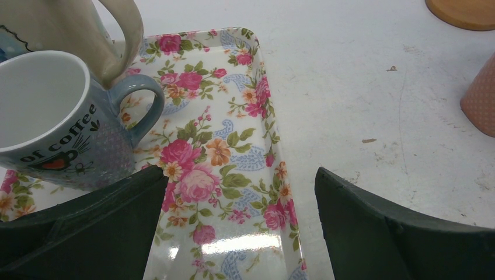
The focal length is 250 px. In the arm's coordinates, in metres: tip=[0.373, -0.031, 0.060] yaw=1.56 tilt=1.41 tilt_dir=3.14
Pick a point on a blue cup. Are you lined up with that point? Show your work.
Blue cup: at (68, 142)
Spot straight below the gripper: (241, 198)
Gap right in the picture ≈ -0.087 m
Gap up in the picture ≈ 0.003 m
Picture right, in the arm's axes = (cos(yaw), sin(yaw)) = (cos(1.56), sin(1.56)) = (0.011, 1.000)
Picture up, in the arm's axes = (-sin(yaw), cos(yaw)) = (-1.000, 0.011)
Move = gap right × picture right + gap up × picture up = -0.087 × (0.011, 1.000) + 0.003 × (-1.000, 0.011) = (-0.004, -0.087) m
New position = tip + move = (0.373, -0.031) + (-0.004, -0.087) = (0.369, -0.118) m
Length of the move = √((-0.004)² + (-0.087)²) = 0.087 m
Lined up (within 0.02 m)? 0.087 ≥ 0.02, so no
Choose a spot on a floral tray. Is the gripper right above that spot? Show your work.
Floral tray: at (227, 233)
Spot straight below the gripper: (241, 198)
Gap right in the picture ≈ -0.010 m
Gap up in the picture ≈ -0.026 m
Picture right, in the arm's axes = (cos(yaw), sin(yaw)) = (cos(1.56), sin(1.56)) = (0.011, 1.000)
Picture up, in the arm's axes = (-sin(yaw), cos(yaw)) = (-1.000, 0.011)
Move = gap right × picture right + gap up × picture up = -0.010 × (0.011, 1.000) + (-0.026) × (-1.000, 0.011) = (0.026, -0.010) m
New position = tip + move = (0.373, -0.031) + (0.026, -0.010) = (0.399, -0.041) m
Length of the move = √(0.026² + (-0.010)²) = 0.028 m
Lined up (within 0.02 m)? 0.028 ≥ 0.02, so no
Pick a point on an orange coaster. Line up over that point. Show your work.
Orange coaster: at (468, 14)
Spot straight below the gripper: (241, 198)
Gap right in the picture ≈ 0.250 m
Gap up in the picture ≈ 0.209 m
Picture right, in the arm's axes = (cos(yaw), sin(yaw)) = (cos(1.56), sin(1.56)) = (0.011, 1.000)
Picture up, in the arm's axes = (-sin(yaw), cos(yaw)) = (-1.000, 0.011)
Move = gap right × picture right + gap up × picture up = 0.250 × (0.011, 1.000) + 0.209 × (-1.000, 0.011) = (-0.206, 0.252) m
New position = tip + move = (0.373, -0.031) + (-0.206, 0.252) = (0.167, 0.221) m
Length of the move = √((-0.206)² + 0.252²) = 0.325 m
Lined up already (within 0.02 m)? 0.325 ≥ 0.02, so no
